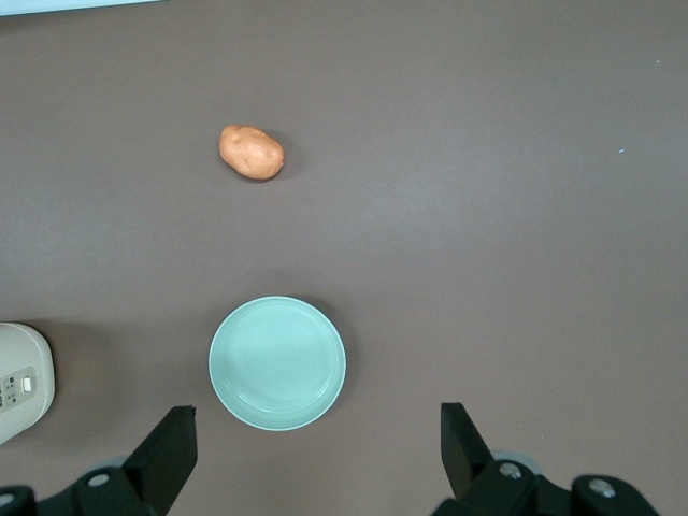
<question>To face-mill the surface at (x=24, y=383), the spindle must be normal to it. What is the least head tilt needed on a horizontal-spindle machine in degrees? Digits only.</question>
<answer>2</answer>
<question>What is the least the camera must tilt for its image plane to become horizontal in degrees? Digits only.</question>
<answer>3</answer>
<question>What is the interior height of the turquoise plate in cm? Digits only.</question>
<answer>2</answer>
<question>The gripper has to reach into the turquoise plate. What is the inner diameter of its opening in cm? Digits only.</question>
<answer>19</answer>
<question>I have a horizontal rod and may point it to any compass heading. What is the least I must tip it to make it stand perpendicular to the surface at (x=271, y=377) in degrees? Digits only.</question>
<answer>89</answer>
